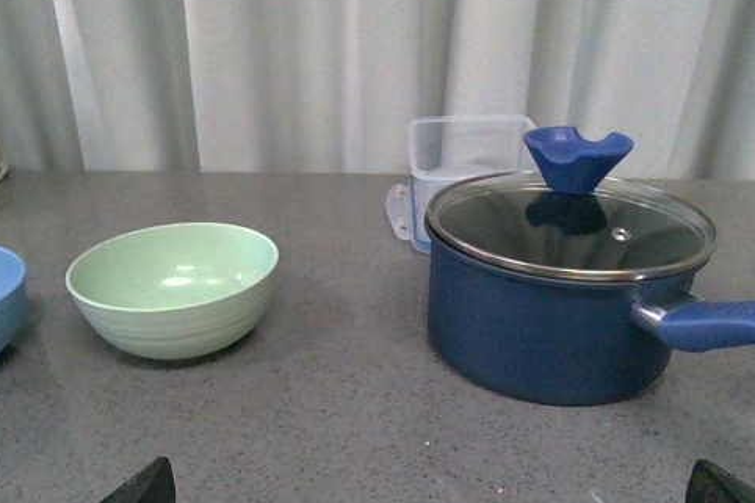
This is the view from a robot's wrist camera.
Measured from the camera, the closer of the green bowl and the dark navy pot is the dark navy pot.
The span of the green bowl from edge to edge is 11.5 cm.
